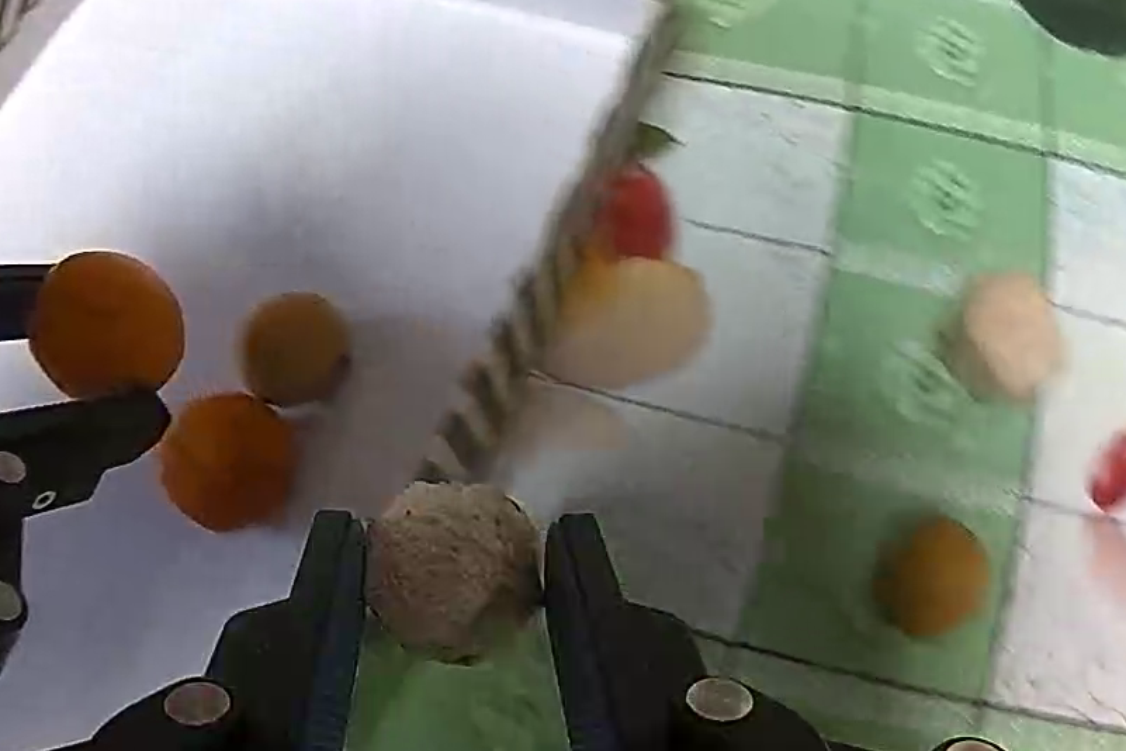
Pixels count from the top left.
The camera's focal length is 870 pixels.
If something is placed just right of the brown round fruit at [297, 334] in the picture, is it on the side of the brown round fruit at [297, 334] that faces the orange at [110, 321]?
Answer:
no
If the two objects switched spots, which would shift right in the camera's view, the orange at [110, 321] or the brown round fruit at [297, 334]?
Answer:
the orange
